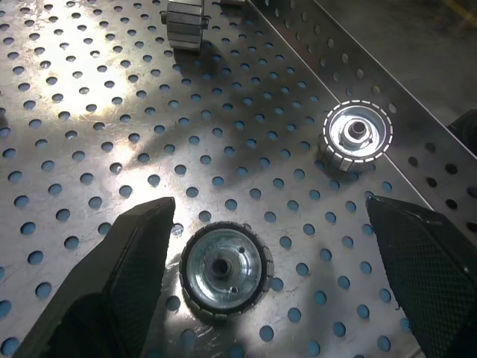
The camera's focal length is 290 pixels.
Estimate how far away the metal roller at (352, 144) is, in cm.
17.9
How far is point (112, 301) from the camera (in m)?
0.06
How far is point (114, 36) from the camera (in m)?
0.21
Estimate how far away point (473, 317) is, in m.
0.06
